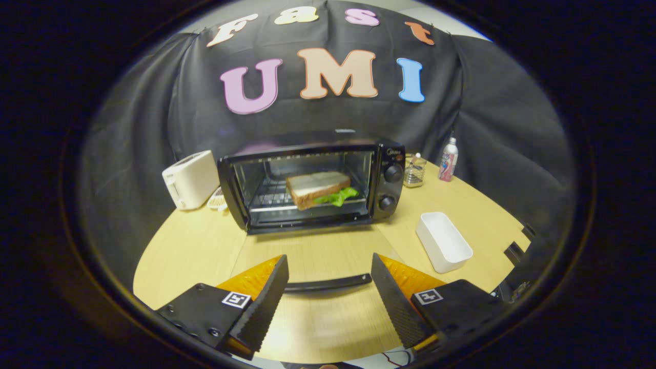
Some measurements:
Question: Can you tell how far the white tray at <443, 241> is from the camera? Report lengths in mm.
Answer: I'd say 276 mm.

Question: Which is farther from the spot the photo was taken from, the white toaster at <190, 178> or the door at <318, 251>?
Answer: The white toaster is further.

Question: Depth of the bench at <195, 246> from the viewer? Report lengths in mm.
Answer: The bench at <195, 246> sits about 273 mm away.

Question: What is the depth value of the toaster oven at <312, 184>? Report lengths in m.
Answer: Its depth is about 0.310 m.

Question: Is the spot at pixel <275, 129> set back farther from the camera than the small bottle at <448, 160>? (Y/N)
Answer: Y

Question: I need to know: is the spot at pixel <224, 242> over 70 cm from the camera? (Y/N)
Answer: N

